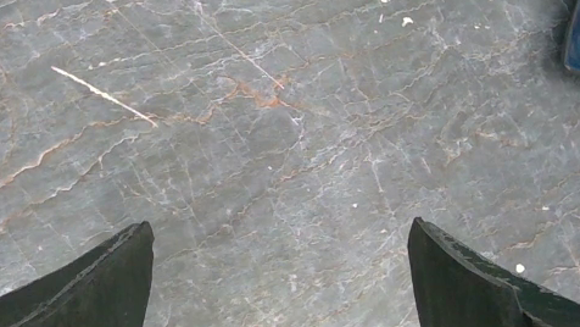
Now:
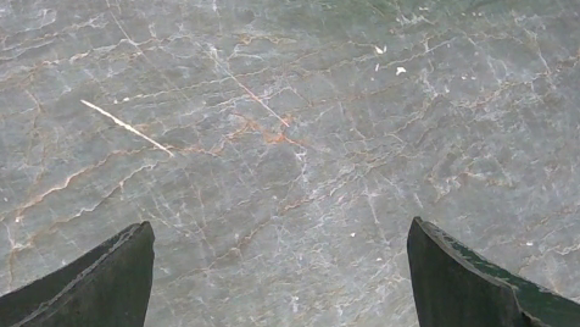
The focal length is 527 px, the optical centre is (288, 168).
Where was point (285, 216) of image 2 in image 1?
[281, 188]
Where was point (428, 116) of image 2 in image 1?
[437, 71]
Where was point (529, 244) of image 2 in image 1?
[545, 209]
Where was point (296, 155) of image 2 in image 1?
[292, 120]
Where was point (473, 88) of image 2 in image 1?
[487, 38]
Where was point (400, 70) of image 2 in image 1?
[406, 20]
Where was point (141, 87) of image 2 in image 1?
[119, 49]
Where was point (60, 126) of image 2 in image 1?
[29, 97]
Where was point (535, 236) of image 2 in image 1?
[551, 199]
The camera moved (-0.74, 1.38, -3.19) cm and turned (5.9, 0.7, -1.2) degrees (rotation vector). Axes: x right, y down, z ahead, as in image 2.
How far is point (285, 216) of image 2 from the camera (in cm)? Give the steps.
Same point in image 1: (281, 188)
Lens distortion: small
Without the rotation = (281, 188) rotated by (-5.9, -0.7, 1.2) degrees = (273, 243)
Parallax in y = 243 − 216 = 27 px
Pixels from centre = 243 − 168 = 75 px
Depth = (focal length × move down − pixels from centre × move ahead) / parallax = (527 × 1.38 − 75 × (-3.19)) / 27 = (727.26 − (-239.25)) / 27 = 966.51 / 27 = 35.8 cm
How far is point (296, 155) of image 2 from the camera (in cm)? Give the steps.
Same point in image 1: (292, 120)
Lens distortion: small
Without the rotation = (292, 120) rotated by (-5.9, -0.7, 1.2) degrees = (286, 174)
Parallax in y = 174 − 155 = 19 px
Pixels from centre = 174 − 168 = 6 px
Depth = (focal length × move down − pixels from centre × move ahead) / parallax = (527 × 1.38 − 6 × (-3.19)) / 19 = (727.26 − (-19.14)) / 19 = 746.4 / 19 = 39.3 cm
